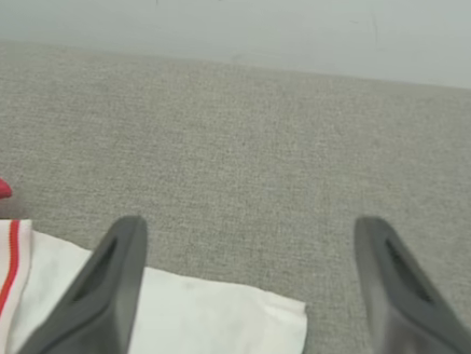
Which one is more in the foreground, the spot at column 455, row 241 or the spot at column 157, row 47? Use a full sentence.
Of the spot at column 455, row 241 and the spot at column 157, row 47, the camera is closer to the spot at column 455, row 241.

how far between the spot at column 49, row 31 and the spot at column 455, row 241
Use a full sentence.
The Euclidean distance from the spot at column 49, row 31 to the spot at column 455, row 241 measures 514 mm.

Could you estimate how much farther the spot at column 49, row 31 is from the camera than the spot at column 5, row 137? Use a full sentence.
The depth offset of the spot at column 49, row 31 relative to the spot at column 5, row 137 is 310 mm.

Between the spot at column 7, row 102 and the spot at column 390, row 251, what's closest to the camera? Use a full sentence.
Out of the spot at column 7, row 102 and the spot at column 390, row 251, closest to the camera is the spot at column 390, row 251.

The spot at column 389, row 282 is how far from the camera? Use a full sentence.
The image puts the spot at column 389, row 282 at a depth of 91 mm.

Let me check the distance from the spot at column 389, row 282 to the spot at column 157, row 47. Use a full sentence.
The spot at column 157, row 47 lies at a distance from the spot at column 389, row 282 of about 558 mm.

